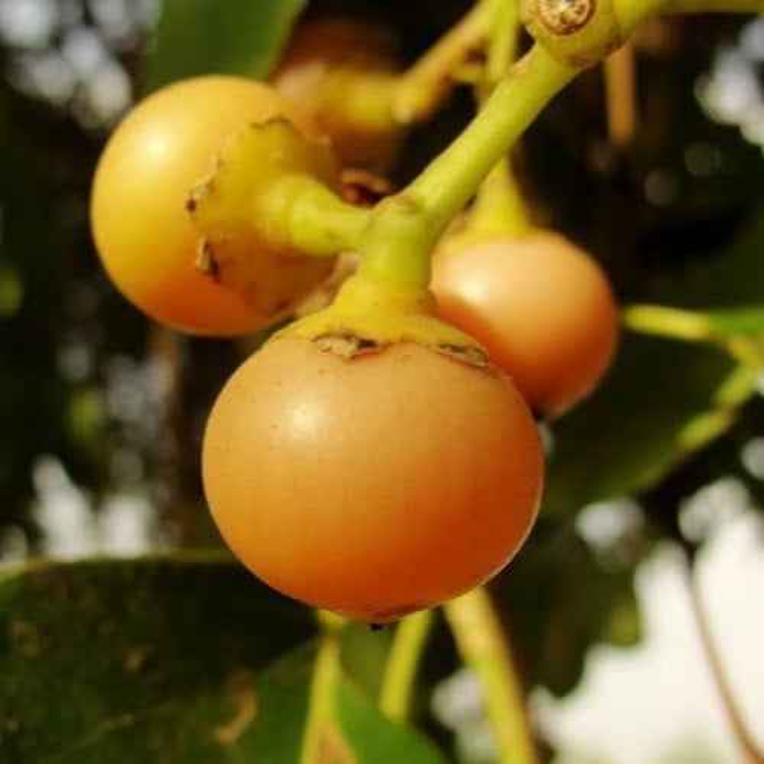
Width-wise, the round fruit at pixel x=370, y=472 comes in at 0.016 m.
Measured in 3D, the distance from the round fruit at pixel x=370, y=472 to the green stem at pixel x=456, y=174 is 0.016 m.
